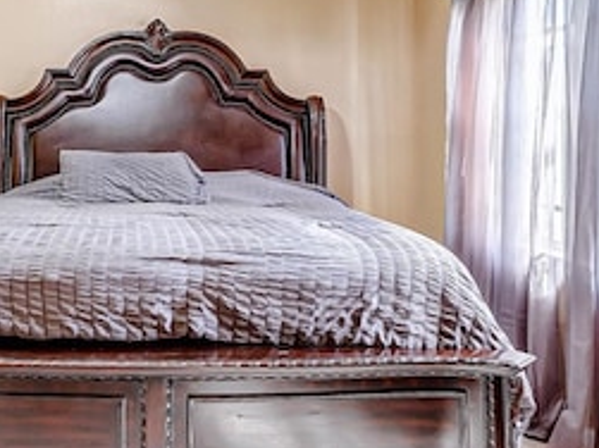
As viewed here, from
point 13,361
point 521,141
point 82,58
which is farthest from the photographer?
point 82,58

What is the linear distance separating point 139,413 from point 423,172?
2954 millimetres

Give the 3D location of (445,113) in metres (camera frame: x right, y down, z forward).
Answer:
(0.78, -0.63, 4.25)

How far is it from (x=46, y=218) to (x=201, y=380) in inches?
45.7

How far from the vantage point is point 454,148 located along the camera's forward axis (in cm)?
389

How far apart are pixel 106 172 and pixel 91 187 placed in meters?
0.12

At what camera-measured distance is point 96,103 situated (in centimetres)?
418

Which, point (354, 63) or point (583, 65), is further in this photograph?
point (354, 63)

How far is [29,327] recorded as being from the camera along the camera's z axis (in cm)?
203

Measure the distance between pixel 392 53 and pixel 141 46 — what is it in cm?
156

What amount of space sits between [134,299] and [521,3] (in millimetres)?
2142

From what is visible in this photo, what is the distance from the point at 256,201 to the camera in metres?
3.66

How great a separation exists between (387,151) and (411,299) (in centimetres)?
262

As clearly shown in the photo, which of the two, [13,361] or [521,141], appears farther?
[521,141]

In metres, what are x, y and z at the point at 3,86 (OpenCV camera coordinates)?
(-1.78, -0.82, 4.21)

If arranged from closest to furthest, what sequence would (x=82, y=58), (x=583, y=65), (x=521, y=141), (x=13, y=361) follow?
1. (x=13, y=361)
2. (x=583, y=65)
3. (x=521, y=141)
4. (x=82, y=58)

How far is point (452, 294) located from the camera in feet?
7.37

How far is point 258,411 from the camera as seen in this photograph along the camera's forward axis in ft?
6.93

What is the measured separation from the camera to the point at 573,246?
289 centimetres

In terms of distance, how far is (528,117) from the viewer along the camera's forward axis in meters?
3.23

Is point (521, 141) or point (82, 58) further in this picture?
point (82, 58)

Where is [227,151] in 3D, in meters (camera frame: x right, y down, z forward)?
(-0.43, -0.43, 4.34)

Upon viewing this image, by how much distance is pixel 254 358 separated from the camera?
82.0 inches
